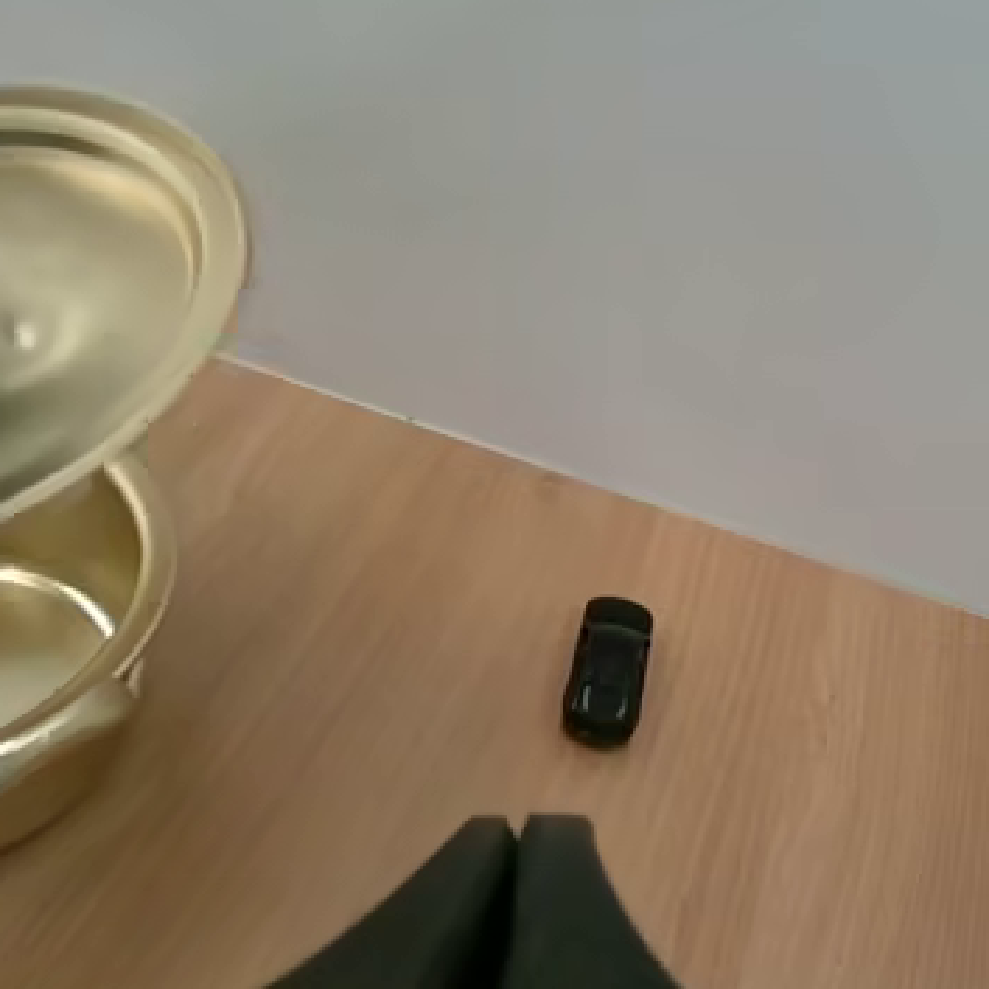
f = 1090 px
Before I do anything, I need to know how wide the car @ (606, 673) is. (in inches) I'd put it at 1.0in.
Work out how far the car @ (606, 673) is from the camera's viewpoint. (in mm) It's about 393mm away.
